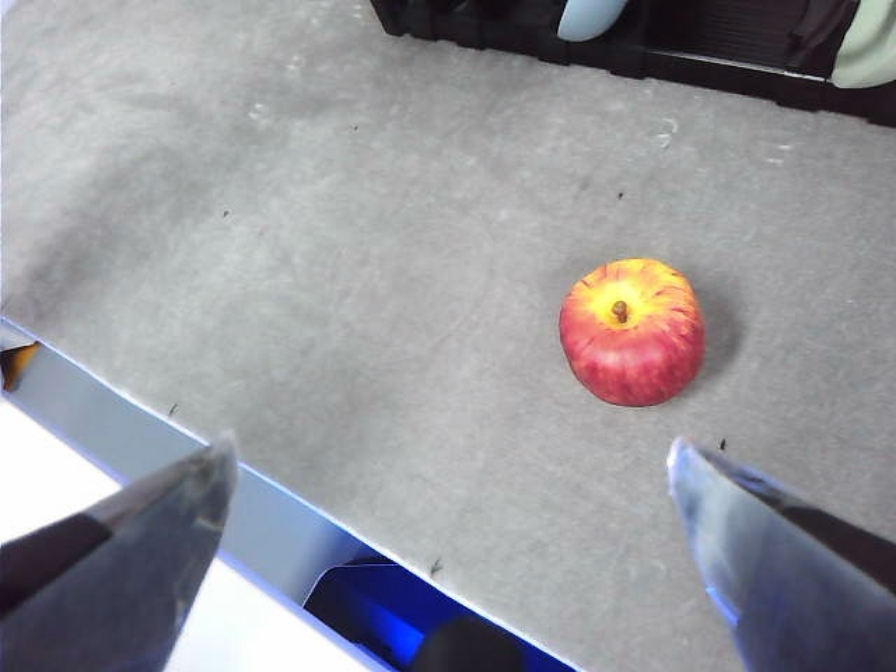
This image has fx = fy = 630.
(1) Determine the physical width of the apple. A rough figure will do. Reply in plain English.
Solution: It measures about 66 millimetres.
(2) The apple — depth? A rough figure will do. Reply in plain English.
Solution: 296 millimetres from the camera.
